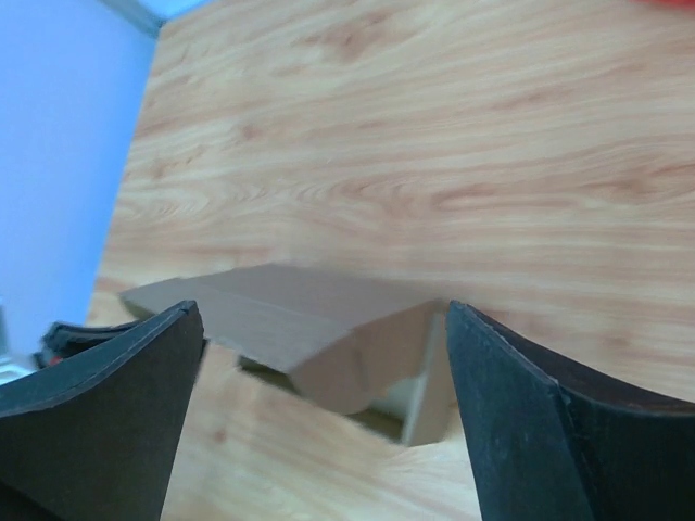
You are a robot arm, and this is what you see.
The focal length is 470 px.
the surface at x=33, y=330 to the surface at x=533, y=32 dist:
743 mm.
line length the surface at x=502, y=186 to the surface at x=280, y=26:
378 mm.
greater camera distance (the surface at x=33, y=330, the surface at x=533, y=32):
The surface at x=33, y=330.
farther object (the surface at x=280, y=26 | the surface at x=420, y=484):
The surface at x=280, y=26.
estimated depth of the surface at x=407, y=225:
407 mm.
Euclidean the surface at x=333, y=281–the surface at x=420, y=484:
168 mm.
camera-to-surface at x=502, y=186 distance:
367 mm.
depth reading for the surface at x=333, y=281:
391 mm.
